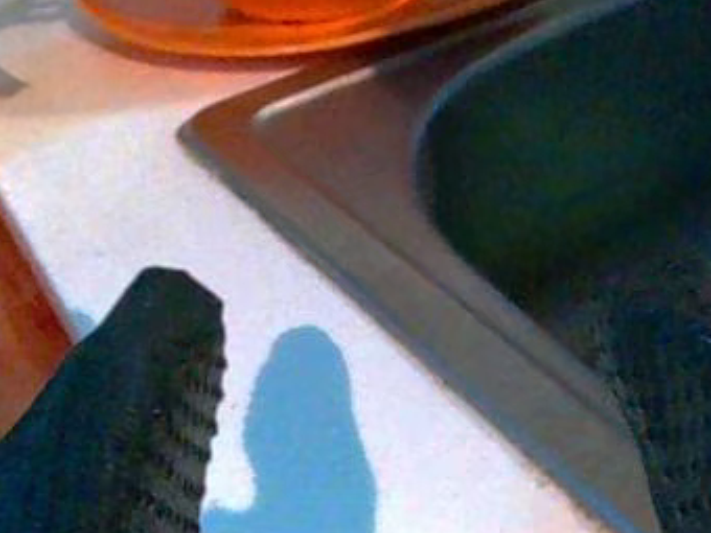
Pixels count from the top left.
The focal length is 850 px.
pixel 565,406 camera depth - 7.7 inches
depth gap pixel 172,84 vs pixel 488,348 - 5.5 inches
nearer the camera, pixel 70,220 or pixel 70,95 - pixel 70,220
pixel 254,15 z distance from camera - 14.7 inches
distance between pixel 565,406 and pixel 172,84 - 9.1 inches
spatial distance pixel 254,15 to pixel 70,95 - 3.5 inches
